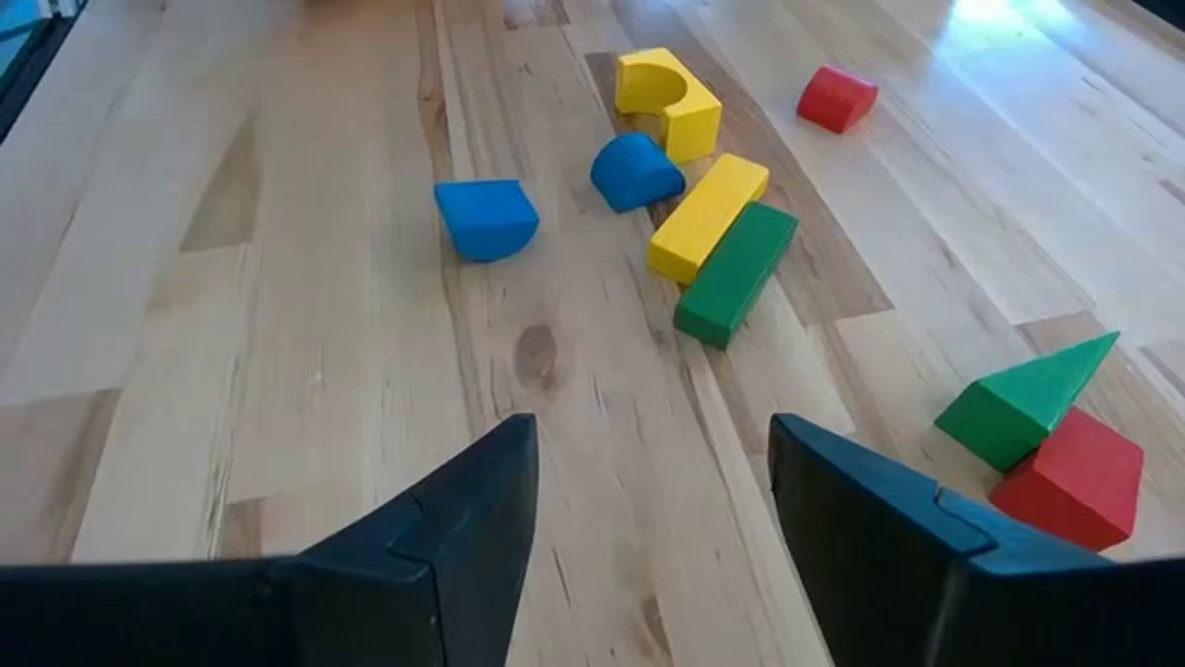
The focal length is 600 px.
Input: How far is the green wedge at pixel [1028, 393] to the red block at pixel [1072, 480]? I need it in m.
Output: 0.029 meters
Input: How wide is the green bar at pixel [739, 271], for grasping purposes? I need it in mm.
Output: 25 millimeters
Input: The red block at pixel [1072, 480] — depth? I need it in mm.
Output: 183 millimeters
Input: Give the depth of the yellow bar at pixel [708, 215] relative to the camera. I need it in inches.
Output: 10.5 inches
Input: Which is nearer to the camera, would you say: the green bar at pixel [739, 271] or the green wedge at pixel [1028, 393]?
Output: the green wedge
